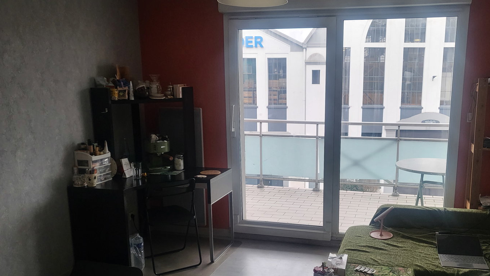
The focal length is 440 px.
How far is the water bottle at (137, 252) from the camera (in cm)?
369.2
